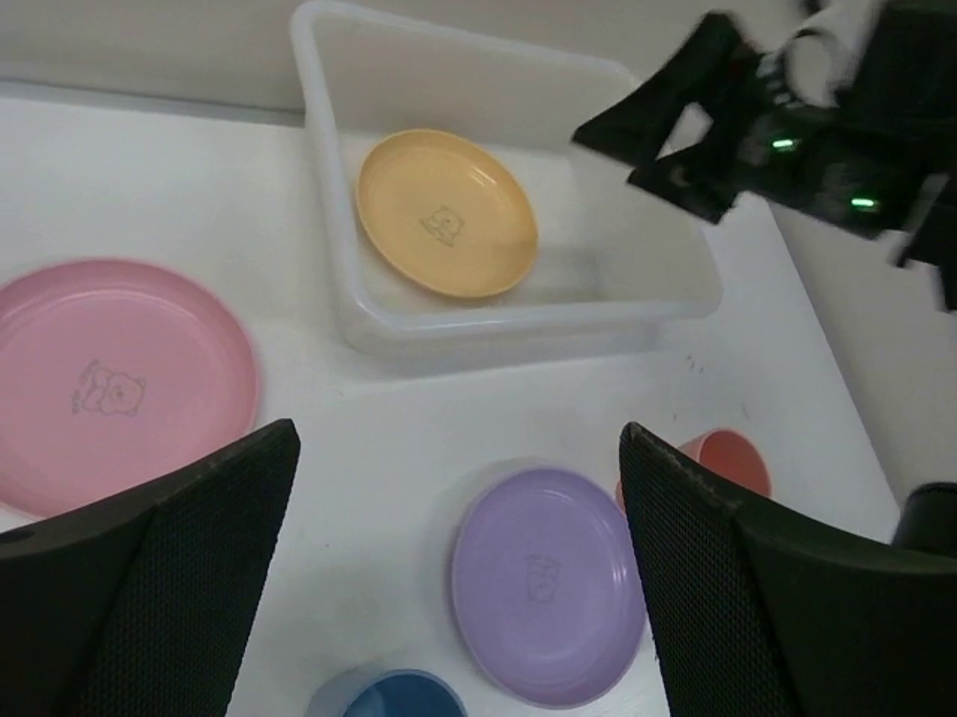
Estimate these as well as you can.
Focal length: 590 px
In this image, the closer of the blue cup seen at [361, 693] and the pink plate seen at [130, 377] to the gripper's fingertips is the blue cup.
If the purple plate seen at [546, 586] were picked up and set down at the pink plate seen at [130, 377], it would have traveled across the image to the left.
The vertical direction in the picture that takes the purple plate seen at [546, 586] to the pink plate seen at [130, 377] is up.
Compared with the purple plate seen at [546, 586], the blue cup seen at [361, 693] is, in distance from the camera, closer.
